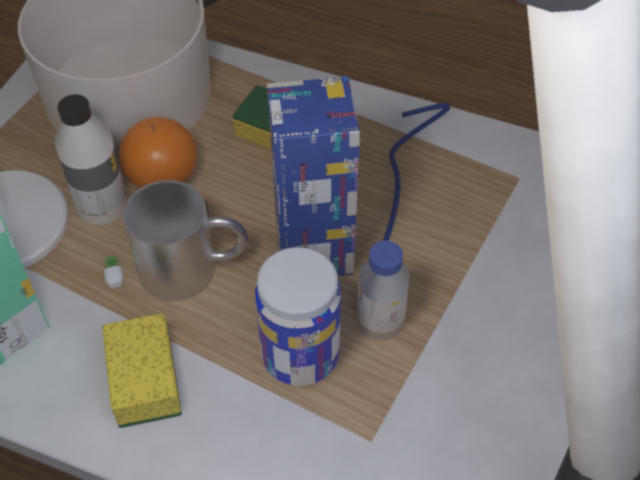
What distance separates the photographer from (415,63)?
224.8 centimetres

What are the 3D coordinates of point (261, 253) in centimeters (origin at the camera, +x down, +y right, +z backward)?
(1.4, -6.0, -99.0)

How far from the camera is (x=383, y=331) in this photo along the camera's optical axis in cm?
91.3

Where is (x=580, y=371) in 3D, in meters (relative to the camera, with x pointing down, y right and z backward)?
(0.075, 0.148, -0.544)

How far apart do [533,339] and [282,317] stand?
26.9cm

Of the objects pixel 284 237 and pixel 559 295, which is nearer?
pixel 559 295

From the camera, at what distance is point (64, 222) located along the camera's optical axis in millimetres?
1000

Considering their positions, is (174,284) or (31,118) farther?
(31,118)

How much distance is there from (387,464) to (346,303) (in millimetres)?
173

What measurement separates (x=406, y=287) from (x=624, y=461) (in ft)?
1.00

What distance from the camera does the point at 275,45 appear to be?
7.503 feet

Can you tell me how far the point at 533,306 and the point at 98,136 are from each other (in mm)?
459

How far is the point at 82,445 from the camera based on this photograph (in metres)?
0.86

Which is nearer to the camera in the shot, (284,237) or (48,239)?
(284,237)

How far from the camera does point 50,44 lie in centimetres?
111.6

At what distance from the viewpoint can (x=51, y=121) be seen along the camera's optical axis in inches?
42.88

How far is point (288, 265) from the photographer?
2.702 feet

